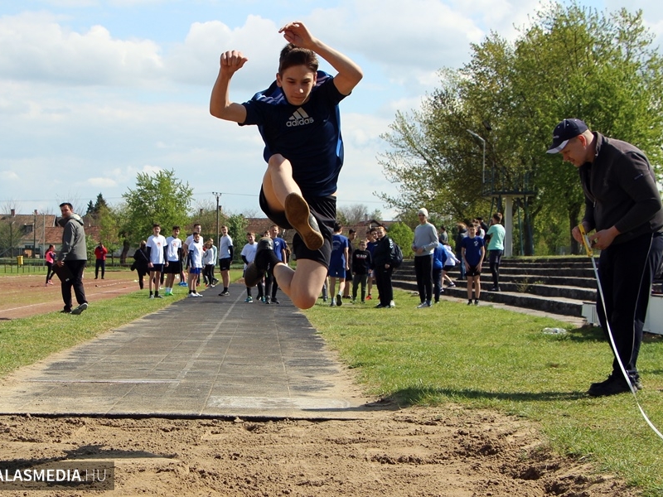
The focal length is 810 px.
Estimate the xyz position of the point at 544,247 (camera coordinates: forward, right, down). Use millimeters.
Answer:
(70296, 18486, -107)

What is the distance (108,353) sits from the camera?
972cm

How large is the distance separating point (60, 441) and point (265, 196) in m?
2.11

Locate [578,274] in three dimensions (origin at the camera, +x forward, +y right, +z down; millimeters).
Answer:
(22508, 6858, 724)

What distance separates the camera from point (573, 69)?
154 feet

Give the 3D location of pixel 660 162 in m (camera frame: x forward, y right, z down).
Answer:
(40.14, 16.23, -4.24)

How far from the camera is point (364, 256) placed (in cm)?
2161

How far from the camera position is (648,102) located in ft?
132

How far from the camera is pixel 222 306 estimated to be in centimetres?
1959

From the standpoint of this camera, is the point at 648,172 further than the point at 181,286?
No

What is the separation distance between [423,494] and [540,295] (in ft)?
56.5

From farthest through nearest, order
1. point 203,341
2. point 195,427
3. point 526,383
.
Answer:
point 203,341, point 526,383, point 195,427

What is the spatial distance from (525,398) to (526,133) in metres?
42.8

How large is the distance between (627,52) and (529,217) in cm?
1121

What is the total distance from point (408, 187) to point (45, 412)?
170 ft

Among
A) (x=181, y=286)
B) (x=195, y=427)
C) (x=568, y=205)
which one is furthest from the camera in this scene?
(x=568, y=205)

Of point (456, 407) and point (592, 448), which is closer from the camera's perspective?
point (592, 448)

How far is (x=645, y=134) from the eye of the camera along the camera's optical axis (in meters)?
38.2

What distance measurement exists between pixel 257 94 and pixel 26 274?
5151cm

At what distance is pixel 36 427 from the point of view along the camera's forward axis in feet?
17.9

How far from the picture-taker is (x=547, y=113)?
1670 inches

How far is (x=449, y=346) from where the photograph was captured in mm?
10152

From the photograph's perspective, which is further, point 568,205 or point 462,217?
point 462,217
